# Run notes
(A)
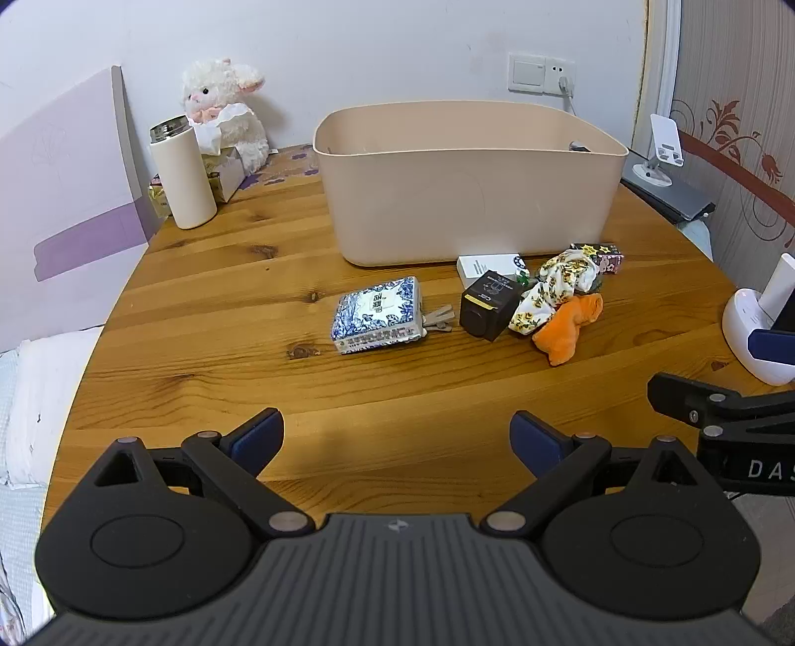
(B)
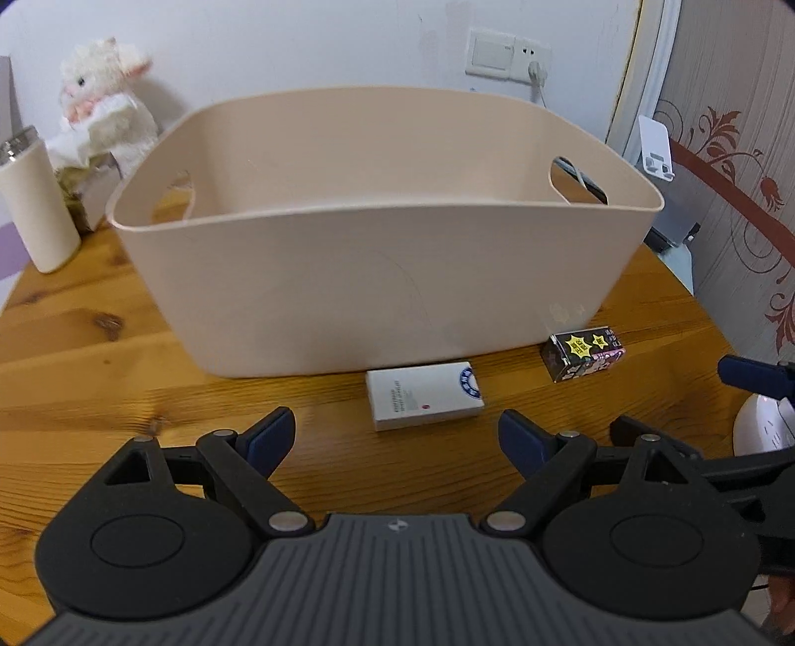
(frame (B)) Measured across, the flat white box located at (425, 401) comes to 3.1 centimeters.
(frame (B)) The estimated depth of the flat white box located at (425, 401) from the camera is 19.3 centimeters.
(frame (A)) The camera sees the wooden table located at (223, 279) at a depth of 35.6 centimeters.
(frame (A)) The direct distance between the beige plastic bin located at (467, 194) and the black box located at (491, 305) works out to 9.4 centimeters.
